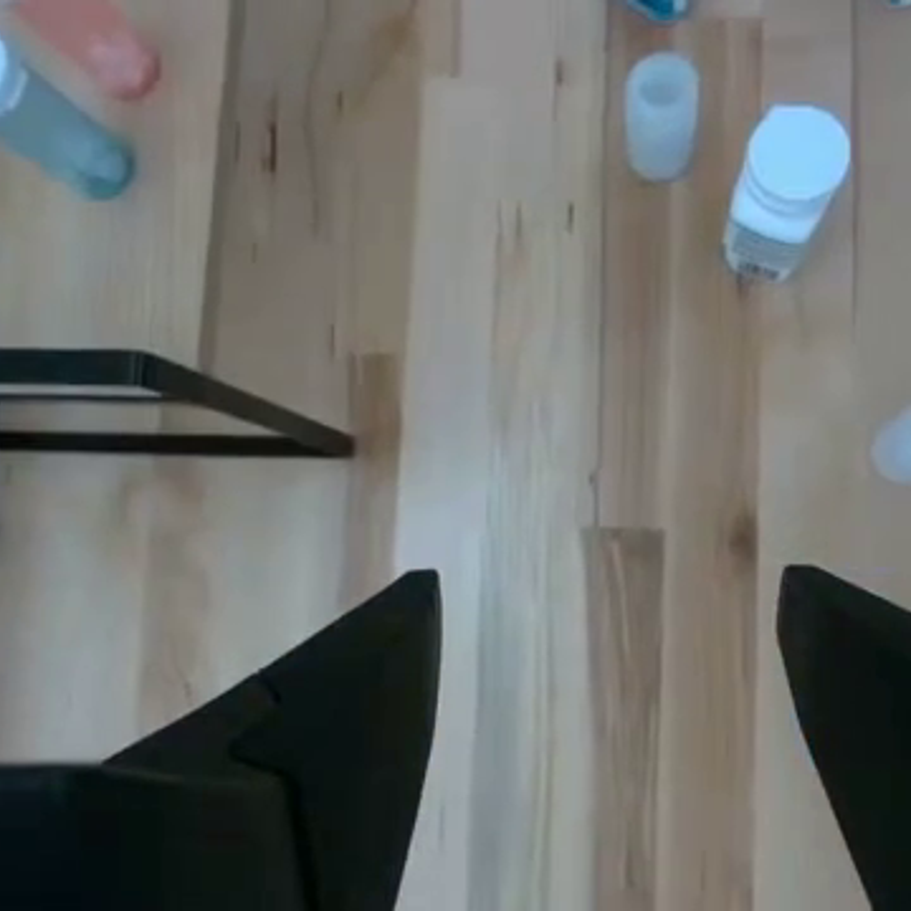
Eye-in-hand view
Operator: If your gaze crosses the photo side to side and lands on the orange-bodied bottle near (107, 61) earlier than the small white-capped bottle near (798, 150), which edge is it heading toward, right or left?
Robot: right
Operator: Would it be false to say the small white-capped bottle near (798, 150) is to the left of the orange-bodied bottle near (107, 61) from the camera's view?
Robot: yes
